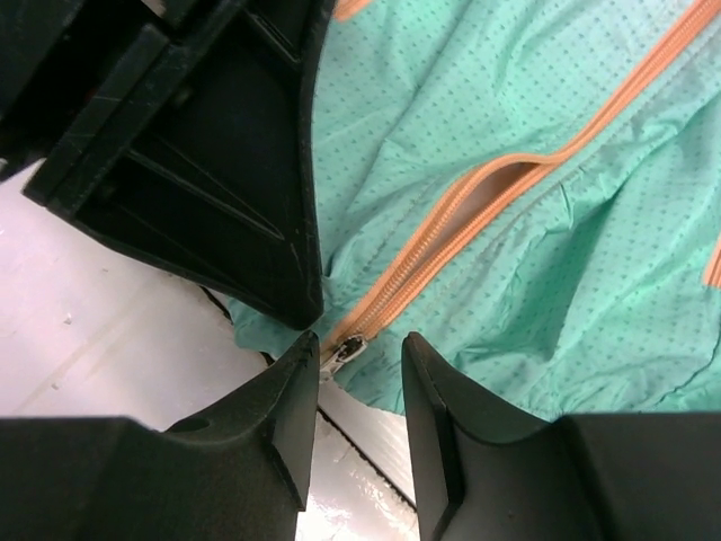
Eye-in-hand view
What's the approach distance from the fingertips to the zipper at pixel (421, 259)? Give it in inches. 1.9
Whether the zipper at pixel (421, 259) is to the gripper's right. Yes
